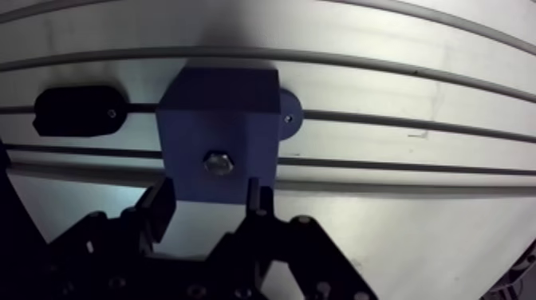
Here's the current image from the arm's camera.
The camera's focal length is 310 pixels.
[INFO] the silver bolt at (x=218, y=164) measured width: 0.018 m
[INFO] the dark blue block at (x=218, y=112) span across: 0.073 m
